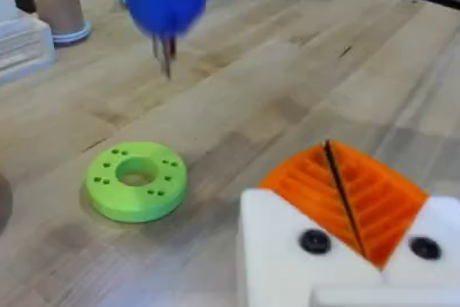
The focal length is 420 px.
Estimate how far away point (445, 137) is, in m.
0.485
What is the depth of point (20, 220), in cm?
34.6
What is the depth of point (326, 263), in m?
0.108
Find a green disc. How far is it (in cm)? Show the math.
Pixel: (136, 174)
Endpoints: (85, 182), (186, 182)
Size in pixels = 186 - 85 = 101 px
True size ~ 8.7 cm
Distance from the camera = focal length * true size / size in pixels = 420 * 8.7 / 101 = 36.2 cm
